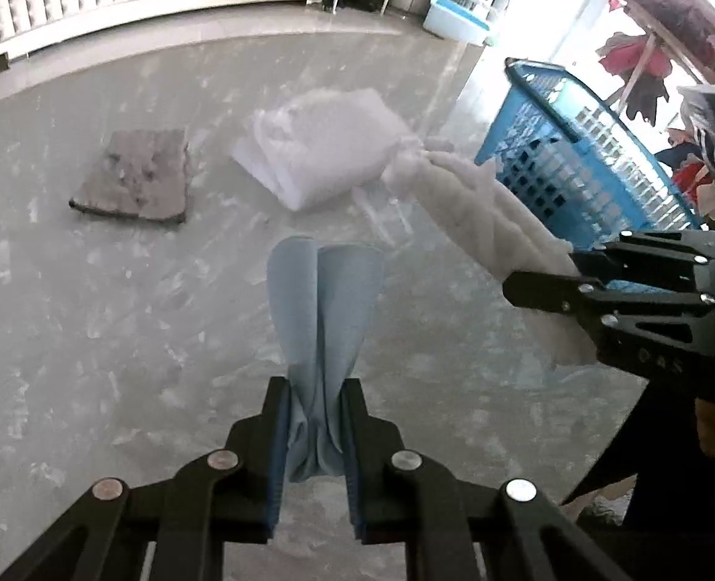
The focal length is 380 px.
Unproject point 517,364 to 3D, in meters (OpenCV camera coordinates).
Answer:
(0.121, 0.055, 0.262)

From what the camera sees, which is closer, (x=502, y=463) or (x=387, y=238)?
(x=502, y=463)

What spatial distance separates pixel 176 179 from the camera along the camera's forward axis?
0.233 m

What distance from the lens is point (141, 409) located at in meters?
0.172

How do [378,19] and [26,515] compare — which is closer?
[26,515]

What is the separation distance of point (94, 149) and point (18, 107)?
14.5cm

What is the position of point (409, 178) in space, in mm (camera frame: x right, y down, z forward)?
(25, -53, 172)

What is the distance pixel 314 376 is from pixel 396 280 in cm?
16.2

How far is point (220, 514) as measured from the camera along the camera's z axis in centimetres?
6.0

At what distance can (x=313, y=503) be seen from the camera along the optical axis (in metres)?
0.180

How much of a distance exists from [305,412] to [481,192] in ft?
0.408

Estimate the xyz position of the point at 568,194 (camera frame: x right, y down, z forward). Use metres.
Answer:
(0.152, -0.067, 0.233)

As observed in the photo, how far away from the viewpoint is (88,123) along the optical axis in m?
0.245

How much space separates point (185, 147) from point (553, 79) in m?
0.332

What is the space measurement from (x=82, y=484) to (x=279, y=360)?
0.137 meters

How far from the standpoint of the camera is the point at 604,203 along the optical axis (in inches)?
8.16

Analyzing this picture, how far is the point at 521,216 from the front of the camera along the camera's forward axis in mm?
161

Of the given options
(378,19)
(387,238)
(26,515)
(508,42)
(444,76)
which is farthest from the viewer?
(508,42)

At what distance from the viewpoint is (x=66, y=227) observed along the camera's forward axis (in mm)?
200

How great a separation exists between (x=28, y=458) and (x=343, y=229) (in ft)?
0.843

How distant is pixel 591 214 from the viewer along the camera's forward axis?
0.722 ft

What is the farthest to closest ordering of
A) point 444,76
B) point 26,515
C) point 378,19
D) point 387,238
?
point 378,19 → point 444,76 → point 387,238 → point 26,515

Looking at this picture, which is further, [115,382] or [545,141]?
[545,141]
